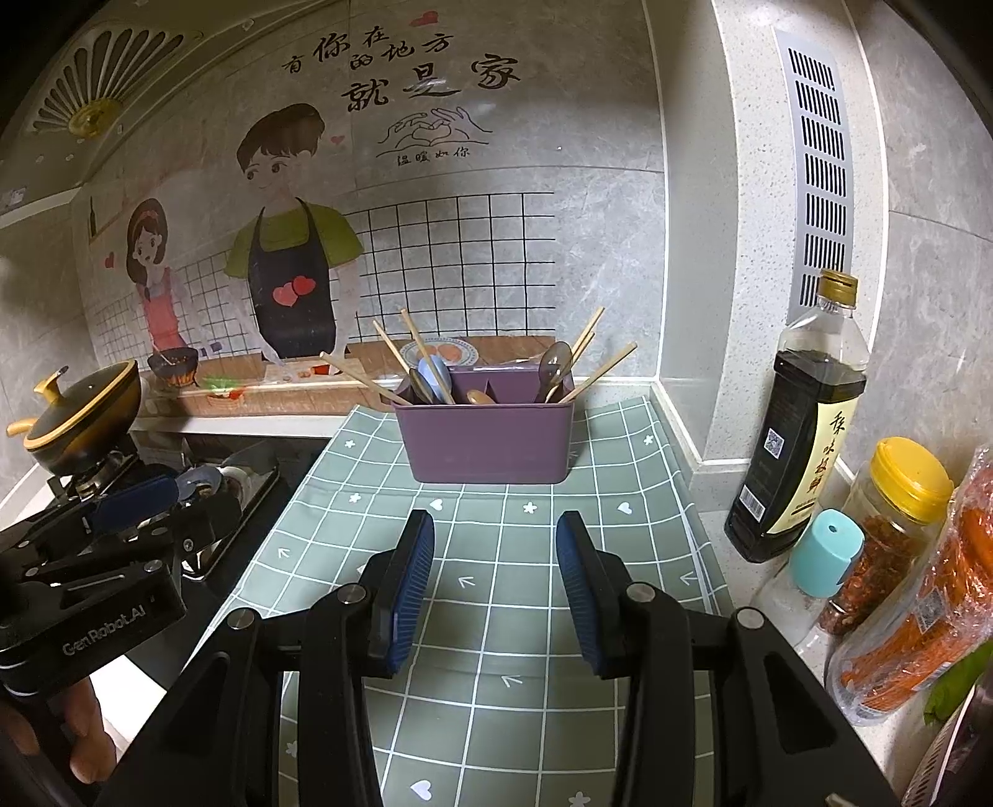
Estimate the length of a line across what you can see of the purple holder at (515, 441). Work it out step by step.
True size ≈ 18.0 cm
Edge pixels: (398, 423), (571, 423)
Size in the image = 571 - 398 = 173 px
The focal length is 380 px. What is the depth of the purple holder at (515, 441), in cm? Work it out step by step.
Distance from the camera = focal length · true size / size in the image = 380 · 18.0 / 173 = 39.5 cm
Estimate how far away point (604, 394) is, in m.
0.524
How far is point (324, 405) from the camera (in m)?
0.589
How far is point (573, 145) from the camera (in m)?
0.369
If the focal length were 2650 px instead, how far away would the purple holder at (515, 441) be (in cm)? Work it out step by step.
Distance from the camera = focal length · true size / size in the image = 2650 · 18.0 / 173 = 275.7 cm
